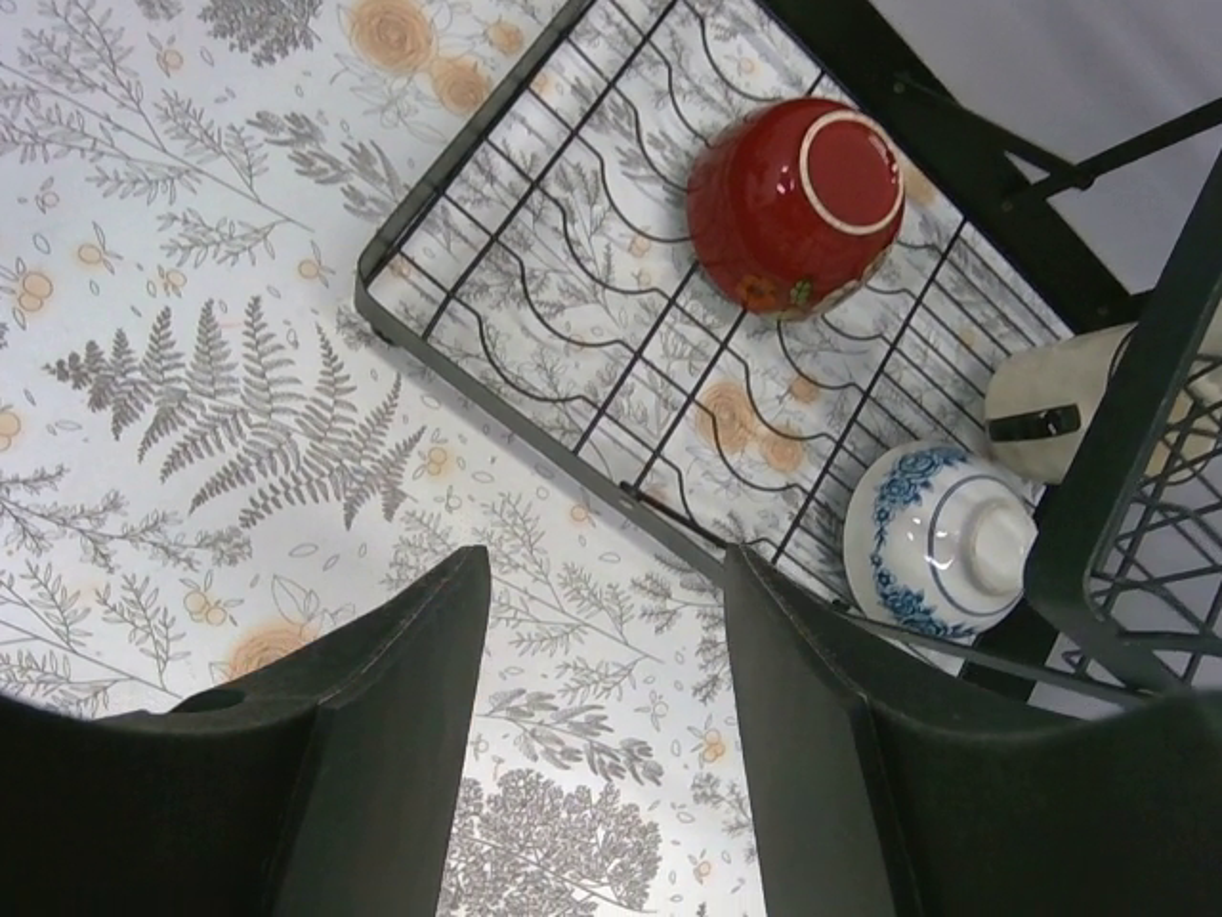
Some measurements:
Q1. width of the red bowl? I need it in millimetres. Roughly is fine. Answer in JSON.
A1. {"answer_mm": 106}

